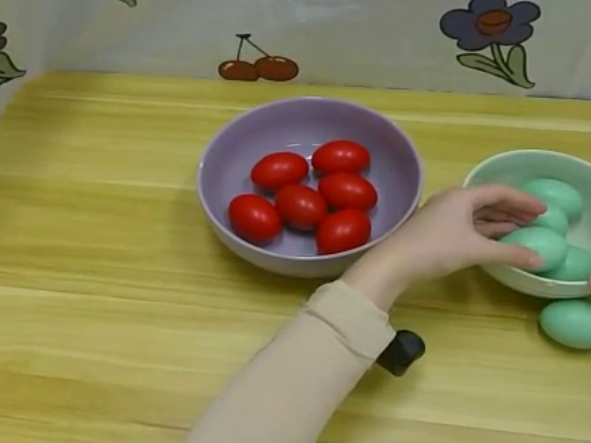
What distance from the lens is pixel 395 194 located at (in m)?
0.61

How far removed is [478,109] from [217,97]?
311 mm

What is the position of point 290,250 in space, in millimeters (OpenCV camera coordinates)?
(-5, 28, 609)

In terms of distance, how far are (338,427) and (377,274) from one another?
156 mm

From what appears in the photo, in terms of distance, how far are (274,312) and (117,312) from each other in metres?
0.14

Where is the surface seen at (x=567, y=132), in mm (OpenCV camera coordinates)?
(303, -109, 699)

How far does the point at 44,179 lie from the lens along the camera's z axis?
0.70 metres

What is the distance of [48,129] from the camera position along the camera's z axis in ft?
2.43

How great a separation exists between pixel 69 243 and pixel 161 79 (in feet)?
0.85

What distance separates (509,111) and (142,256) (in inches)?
17.56

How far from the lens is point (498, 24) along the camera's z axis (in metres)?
0.63

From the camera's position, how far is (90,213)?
0.67m

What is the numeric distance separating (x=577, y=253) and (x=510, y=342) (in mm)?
101

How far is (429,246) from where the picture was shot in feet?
1.53

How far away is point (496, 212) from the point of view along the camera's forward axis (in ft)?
1.74

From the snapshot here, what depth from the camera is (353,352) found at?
43.5 centimetres

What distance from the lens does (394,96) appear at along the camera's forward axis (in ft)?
2.46

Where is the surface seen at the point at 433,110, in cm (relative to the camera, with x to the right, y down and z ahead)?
(16.3, -14.5, 74.2)
